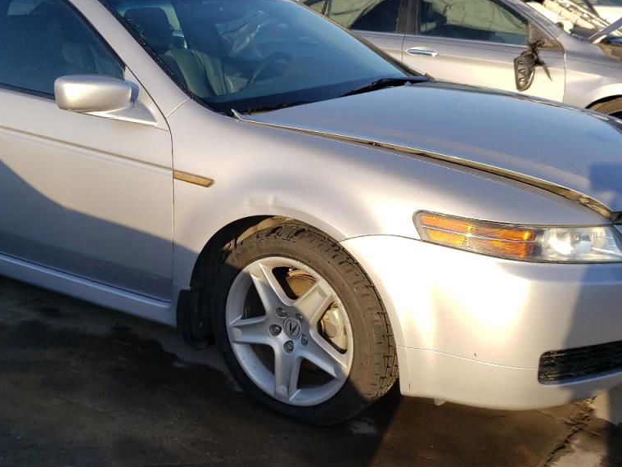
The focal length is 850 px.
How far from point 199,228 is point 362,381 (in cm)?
84

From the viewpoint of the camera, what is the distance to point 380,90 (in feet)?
12.2

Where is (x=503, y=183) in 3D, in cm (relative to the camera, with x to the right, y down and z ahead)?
(62, -16, 283)

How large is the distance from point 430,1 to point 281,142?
4.41 meters

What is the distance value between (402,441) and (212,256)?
3.26 ft

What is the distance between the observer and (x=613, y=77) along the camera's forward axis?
21.4ft

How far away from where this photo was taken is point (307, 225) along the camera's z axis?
118 inches

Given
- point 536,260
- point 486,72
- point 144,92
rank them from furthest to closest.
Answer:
1. point 486,72
2. point 144,92
3. point 536,260

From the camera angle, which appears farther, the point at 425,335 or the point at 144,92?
the point at 144,92

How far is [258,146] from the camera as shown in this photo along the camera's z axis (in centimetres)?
309

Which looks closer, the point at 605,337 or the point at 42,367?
the point at 605,337

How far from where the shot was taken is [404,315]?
9.14 ft

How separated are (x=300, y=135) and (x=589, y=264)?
107 centimetres

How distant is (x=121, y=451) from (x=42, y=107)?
152cm

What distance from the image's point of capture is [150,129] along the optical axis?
10.8 feet

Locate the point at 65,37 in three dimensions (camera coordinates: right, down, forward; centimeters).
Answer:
(-106, -85, 360)

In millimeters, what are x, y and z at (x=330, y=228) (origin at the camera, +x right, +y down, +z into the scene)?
(64, -18, 2887)

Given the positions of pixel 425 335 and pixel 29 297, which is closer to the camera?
pixel 425 335

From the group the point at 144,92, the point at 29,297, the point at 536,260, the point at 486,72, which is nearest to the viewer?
the point at 536,260

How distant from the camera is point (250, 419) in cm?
325

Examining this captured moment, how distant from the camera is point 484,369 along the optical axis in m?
2.76

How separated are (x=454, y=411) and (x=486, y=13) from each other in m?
4.34

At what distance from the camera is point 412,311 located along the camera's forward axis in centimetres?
277
